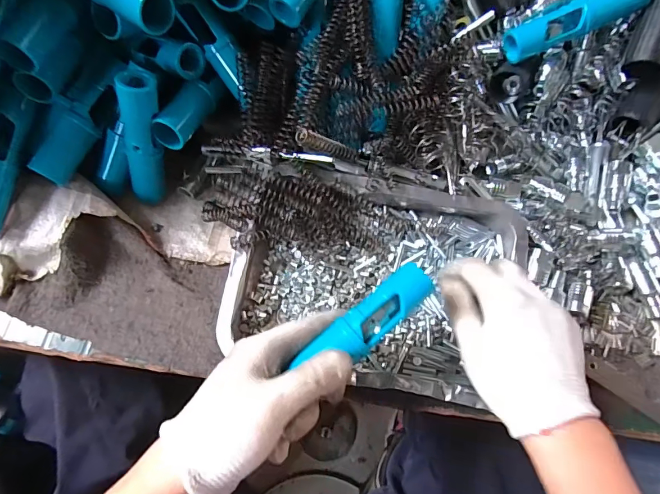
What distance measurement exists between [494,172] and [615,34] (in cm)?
16.7

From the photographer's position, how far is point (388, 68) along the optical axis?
0.351 meters

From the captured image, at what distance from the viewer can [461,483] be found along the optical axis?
0.436m

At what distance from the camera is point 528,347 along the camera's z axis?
10.79 inches

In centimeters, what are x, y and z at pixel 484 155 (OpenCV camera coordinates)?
(15.8, -9.3, 41.6)

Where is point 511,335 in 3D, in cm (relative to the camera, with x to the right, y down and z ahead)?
(12.6, 6.2, 28.0)

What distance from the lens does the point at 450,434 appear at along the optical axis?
0.469 m

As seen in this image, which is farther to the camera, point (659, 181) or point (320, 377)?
point (659, 181)

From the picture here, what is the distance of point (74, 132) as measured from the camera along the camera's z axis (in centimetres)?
34.7

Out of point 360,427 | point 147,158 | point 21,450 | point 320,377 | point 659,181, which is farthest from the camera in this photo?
point 360,427

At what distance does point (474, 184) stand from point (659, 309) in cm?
19.9

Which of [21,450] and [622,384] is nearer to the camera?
[622,384]

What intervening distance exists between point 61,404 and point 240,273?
238 mm

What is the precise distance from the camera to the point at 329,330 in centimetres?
27.6

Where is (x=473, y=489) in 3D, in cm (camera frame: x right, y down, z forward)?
(15.1, 25.6, 42.3)

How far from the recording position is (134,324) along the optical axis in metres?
0.354

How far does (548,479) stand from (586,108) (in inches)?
13.40

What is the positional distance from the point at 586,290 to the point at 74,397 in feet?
1.652

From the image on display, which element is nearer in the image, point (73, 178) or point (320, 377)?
point (320, 377)

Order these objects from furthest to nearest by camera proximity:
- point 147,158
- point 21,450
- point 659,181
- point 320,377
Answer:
point 21,450 > point 659,181 > point 147,158 > point 320,377

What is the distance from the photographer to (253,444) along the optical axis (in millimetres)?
219

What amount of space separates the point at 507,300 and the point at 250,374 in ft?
0.598

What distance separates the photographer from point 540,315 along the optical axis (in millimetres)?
275
